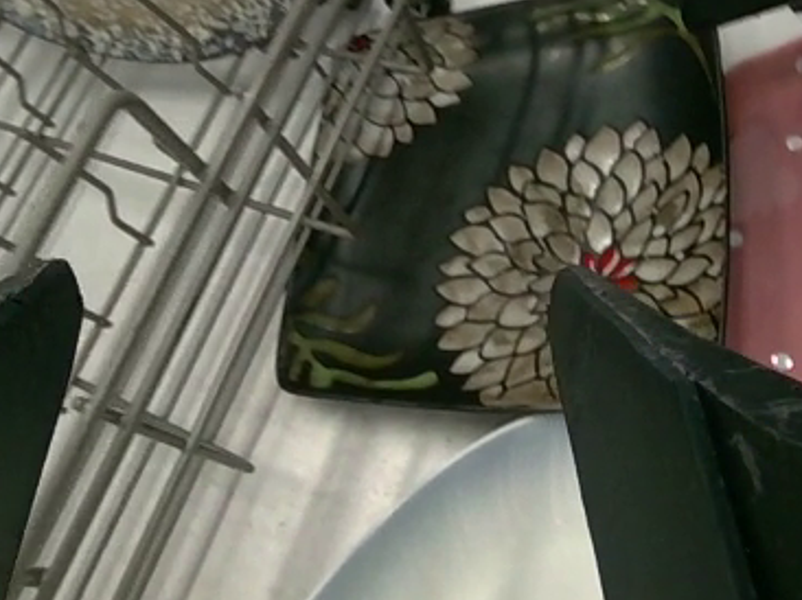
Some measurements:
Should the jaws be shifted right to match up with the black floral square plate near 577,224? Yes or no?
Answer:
yes
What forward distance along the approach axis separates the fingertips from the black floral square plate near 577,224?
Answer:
Counting only the direction the gripper points, the black floral square plate near 577,224 is ahead of the jaw tips by 13.6 cm.
